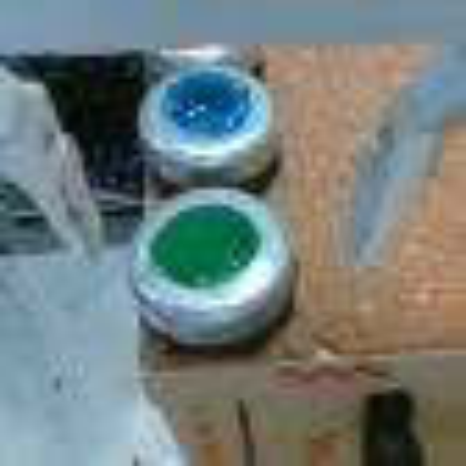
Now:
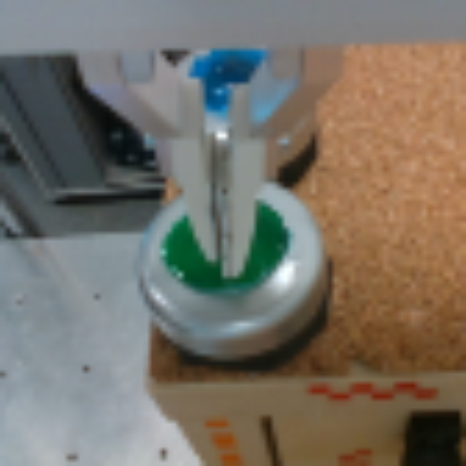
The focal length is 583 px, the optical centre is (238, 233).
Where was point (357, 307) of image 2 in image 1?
[319, 300]
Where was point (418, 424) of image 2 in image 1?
[374, 403]
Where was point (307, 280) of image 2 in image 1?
[276, 274]
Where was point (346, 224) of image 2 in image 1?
[308, 228]
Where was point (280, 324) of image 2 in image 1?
[254, 313]
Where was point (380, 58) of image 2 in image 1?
[332, 83]
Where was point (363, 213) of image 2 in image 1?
[322, 218]
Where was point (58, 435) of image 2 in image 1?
[31, 450]
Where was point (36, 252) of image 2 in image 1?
[4, 271]
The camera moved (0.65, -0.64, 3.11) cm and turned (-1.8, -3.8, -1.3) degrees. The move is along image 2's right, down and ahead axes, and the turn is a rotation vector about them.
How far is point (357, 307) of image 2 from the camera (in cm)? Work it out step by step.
Match in image 1: (319, 300)
Lens distortion: small
Corrected for the turn = (319, 300) rotated by (1.8, 3.8, 1.3) degrees = (357, 284)
Shift in y = 284 - 307 = -23 px
Pixels from centre = 284 - 233 = 51 px
Depth = (focal length · move down - pixels from centre · move ahead) / shift = (583 · (-0.64) - 51 · 3.11) / (-23) = (-373.12 - 158.61) / (-23) = -531.73 / (-23) = 23.1 cm
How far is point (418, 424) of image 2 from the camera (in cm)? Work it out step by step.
Match in image 1: (374, 403)
Lens distortion: small
Corrected for the turn = (374, 403) rotated by (1.8, 3.8, 1.3) degrees = (410, 390)
Shift in y = 390 - 424 = -34 px
Pixels from centre = 390 - 233 = 157 px
Depth = (focal length · move down - pixels from centre · move ahead) / shift = (583 · (-0.64) - 157 · 3.11) / (-34) = (-373.12 - 488.27) / (-34) = -861.39 / (-34) = 25.3 cm
